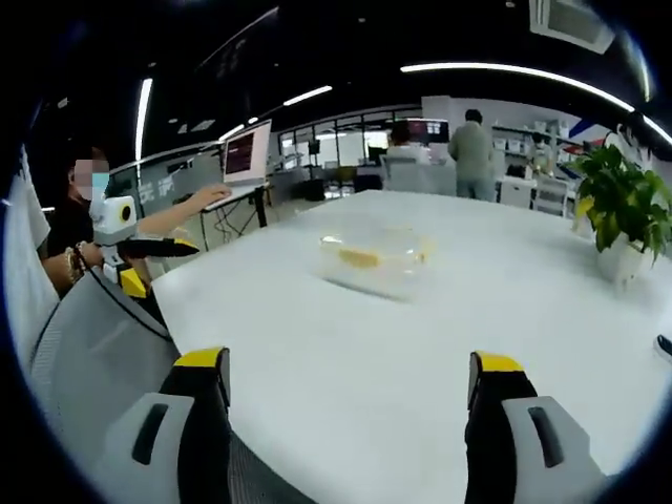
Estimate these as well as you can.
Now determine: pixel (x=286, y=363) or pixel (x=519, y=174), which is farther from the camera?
Pixel (x=519, y=174).
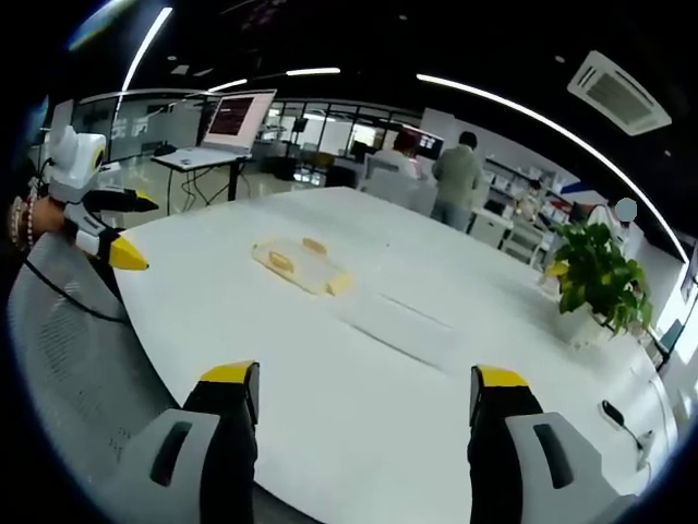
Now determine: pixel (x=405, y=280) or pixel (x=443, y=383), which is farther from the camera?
Pixel (x=405, y=280).
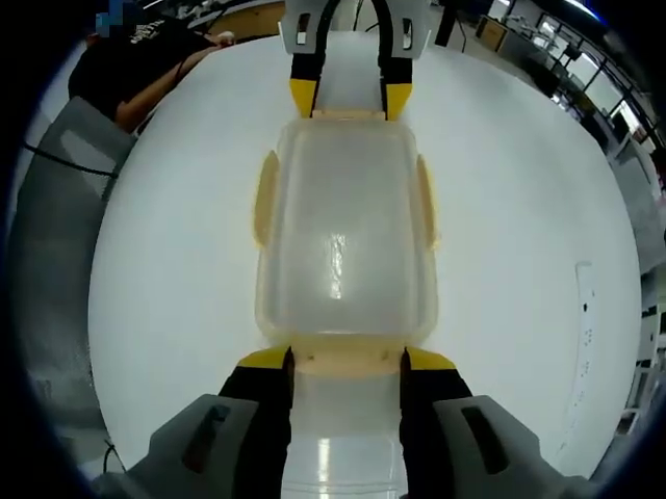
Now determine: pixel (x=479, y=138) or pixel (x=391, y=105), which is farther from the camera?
Pixel (x=479, y=138).
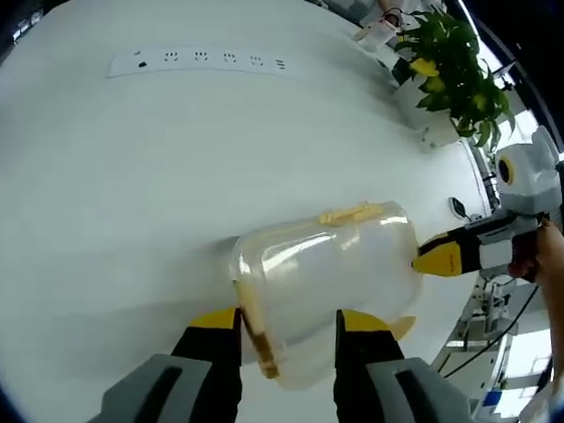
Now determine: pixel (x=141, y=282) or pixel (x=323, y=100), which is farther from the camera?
Pixel (x=323, y=100).
